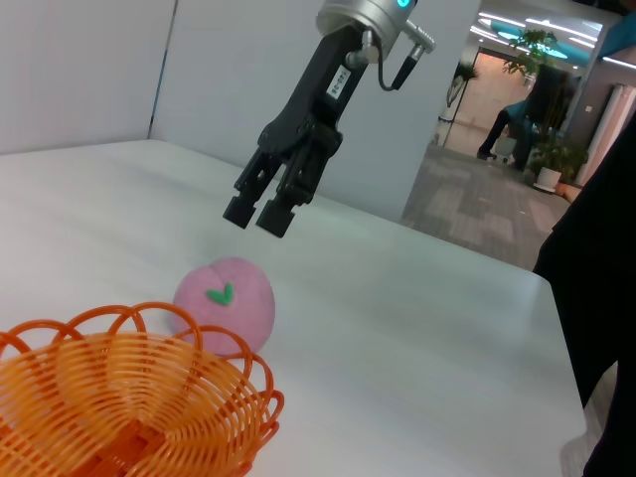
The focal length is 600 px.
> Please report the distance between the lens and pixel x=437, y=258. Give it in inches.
25.9 in.
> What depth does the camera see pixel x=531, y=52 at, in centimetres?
365.3 cm.
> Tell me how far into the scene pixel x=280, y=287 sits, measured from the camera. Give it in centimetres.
46.8 cm.
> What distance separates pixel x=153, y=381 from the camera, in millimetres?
279 mm.
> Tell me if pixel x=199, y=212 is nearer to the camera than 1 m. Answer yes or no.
Yes.
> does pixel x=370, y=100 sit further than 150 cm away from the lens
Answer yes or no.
No.
